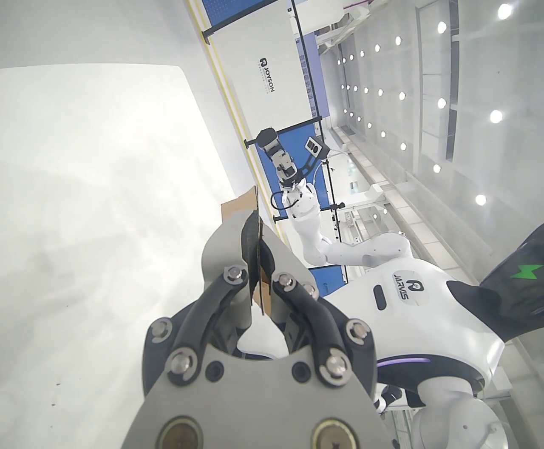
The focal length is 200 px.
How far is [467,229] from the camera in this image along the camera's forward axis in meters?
3.888

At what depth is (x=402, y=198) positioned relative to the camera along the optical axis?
563.7cm

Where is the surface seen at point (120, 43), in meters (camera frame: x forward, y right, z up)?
(1.183, -0.886, 1.179)

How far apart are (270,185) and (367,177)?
4369 millimetres

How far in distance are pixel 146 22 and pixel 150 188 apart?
191.9 centimetres

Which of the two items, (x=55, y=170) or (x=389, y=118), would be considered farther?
(x=389, y=118)

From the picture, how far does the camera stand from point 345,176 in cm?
640.8

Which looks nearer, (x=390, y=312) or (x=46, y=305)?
(x=46, y=305)

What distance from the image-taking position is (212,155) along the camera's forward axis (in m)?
0.765

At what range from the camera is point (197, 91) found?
2.043m

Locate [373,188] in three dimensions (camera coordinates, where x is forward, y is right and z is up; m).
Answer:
(6.046, 3.419, 1.214)

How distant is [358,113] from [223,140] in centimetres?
641.9

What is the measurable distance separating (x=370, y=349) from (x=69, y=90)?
1.618ft

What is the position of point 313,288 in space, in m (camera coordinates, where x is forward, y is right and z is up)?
(0.089, 0.023, -0.027)

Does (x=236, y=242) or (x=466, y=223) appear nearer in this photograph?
(x=236, y=242)

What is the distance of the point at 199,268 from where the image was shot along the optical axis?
564 mm

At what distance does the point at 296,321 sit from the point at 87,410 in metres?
0.364

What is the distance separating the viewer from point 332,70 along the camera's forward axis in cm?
628.3

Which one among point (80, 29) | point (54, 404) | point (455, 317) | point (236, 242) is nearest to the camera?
point (236, 242)

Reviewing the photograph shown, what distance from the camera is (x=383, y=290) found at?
1.553 feet

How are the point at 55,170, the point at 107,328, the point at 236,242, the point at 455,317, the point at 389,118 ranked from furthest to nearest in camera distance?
the point at 389,118
the point at 455,317
the point at 107,328
the point at 55,170
the point at 236,242

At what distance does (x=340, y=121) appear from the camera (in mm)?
7109

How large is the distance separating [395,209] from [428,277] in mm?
6133
